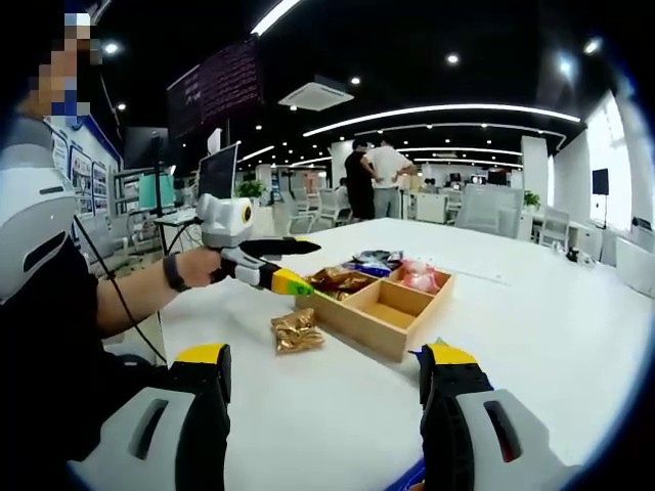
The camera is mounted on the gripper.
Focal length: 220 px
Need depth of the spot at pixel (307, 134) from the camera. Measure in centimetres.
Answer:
496.7 centimetres
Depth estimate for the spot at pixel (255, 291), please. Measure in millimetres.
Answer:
420 millimetres
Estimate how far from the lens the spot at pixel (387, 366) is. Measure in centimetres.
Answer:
21.8 centimetres
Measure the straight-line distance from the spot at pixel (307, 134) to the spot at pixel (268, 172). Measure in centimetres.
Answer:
145.8 centimetres
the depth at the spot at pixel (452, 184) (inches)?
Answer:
200.4 inches
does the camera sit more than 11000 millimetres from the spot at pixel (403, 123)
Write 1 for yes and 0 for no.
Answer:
0
